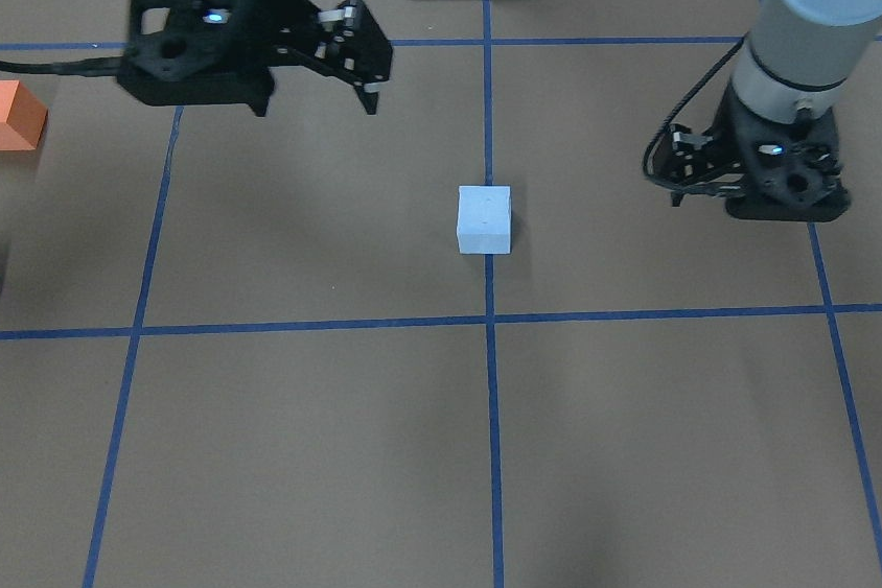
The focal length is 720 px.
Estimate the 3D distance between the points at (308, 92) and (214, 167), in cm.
15.4
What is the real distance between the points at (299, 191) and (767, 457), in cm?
62.8
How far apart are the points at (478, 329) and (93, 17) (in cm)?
67.9
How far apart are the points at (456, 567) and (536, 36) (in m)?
0.679
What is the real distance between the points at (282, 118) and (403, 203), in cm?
20.3
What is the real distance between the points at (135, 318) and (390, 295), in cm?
28.5
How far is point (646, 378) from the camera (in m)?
0.810
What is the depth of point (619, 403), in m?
0.801
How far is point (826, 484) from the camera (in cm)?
77.4
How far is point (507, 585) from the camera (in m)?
0.722
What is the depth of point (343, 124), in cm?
93.1
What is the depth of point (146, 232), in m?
0.853
